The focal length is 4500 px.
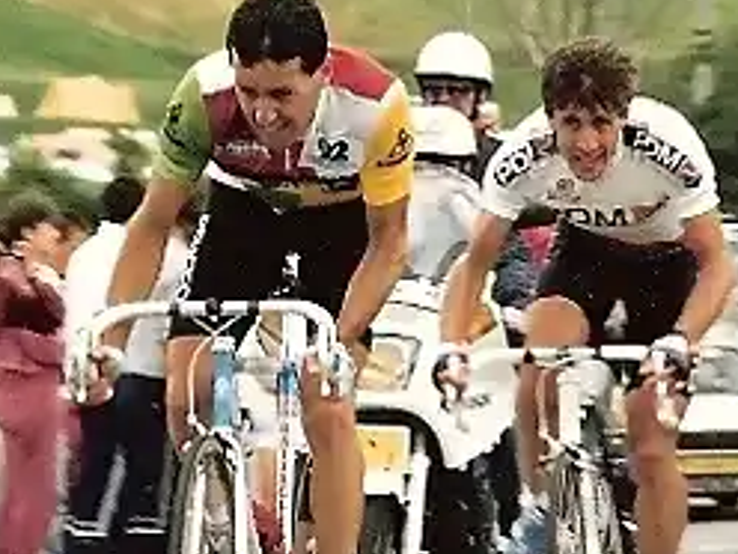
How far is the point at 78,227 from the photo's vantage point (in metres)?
21.1

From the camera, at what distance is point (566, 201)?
12940mm

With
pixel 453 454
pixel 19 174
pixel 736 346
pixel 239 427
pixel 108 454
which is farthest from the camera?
pixel 19 174

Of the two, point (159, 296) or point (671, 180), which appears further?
point (159, 296)

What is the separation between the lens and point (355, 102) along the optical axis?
11413mm

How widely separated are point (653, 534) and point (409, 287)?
12.0 feet

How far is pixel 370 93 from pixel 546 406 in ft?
5.39

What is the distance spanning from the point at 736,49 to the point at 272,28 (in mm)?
68213

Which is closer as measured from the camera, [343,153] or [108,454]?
[343,153]

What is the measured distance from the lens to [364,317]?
11.5 metres

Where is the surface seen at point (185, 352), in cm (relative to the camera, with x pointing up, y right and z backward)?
(-19, -46, -1128)

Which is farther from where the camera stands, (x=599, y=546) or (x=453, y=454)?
(x=453, y=454)

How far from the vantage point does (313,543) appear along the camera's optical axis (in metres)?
11.5

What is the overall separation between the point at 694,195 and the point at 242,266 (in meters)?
1.69

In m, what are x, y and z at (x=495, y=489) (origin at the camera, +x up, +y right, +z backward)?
(-0.75, 0.45, -15.91)

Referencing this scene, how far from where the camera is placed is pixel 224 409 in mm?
11029

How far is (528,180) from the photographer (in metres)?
12.9

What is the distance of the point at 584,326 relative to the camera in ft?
43.1

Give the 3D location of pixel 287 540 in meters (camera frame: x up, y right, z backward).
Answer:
(-0.66, -0.21, -11.35)

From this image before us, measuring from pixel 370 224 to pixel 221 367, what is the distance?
74cm

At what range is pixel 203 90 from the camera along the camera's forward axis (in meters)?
11.4

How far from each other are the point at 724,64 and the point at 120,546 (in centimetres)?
5919

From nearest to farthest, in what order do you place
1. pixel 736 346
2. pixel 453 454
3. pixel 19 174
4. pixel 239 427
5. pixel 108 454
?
1. pixel 239 427
2. pixel 453 454
3. pixel 108 454
4. pixel 736 346
5. pixel 19 174
